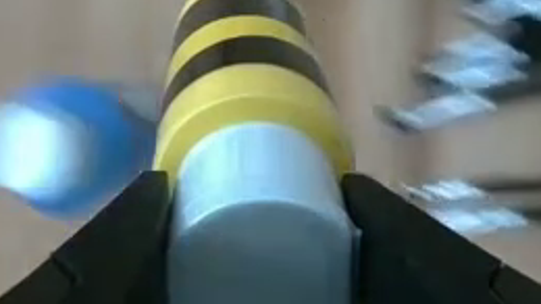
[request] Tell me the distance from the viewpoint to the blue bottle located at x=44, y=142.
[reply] Roughly 0.204 meters.
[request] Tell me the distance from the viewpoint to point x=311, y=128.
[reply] Roughly 0.104 meters.
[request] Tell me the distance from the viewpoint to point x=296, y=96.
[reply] Roughly 0.106 meters.
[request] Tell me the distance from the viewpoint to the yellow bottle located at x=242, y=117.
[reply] Roughly 0.103 meters.
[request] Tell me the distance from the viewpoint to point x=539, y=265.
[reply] Roughly 0.358 meters.
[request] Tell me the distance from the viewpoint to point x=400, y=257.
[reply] Roughly 0.081 meters.
